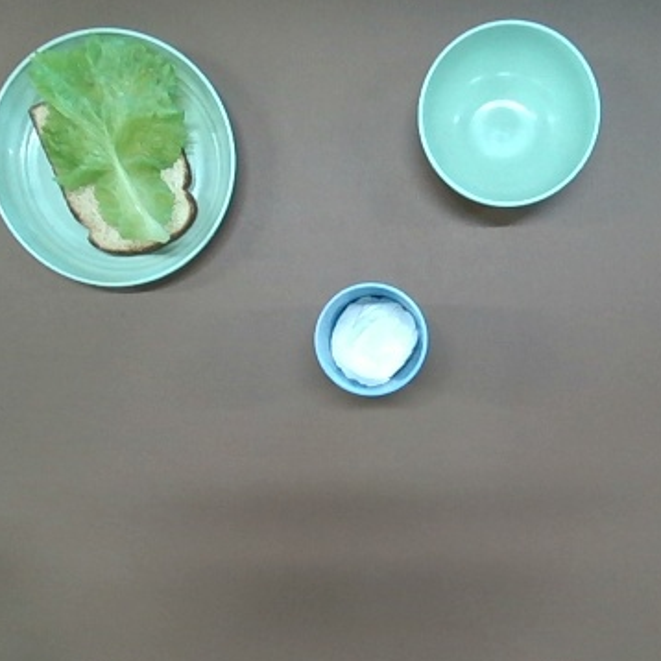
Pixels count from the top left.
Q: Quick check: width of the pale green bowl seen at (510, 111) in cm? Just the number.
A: 13.5
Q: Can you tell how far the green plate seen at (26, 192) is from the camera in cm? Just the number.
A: 57.8
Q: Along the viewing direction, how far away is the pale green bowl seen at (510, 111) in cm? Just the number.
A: 56.7
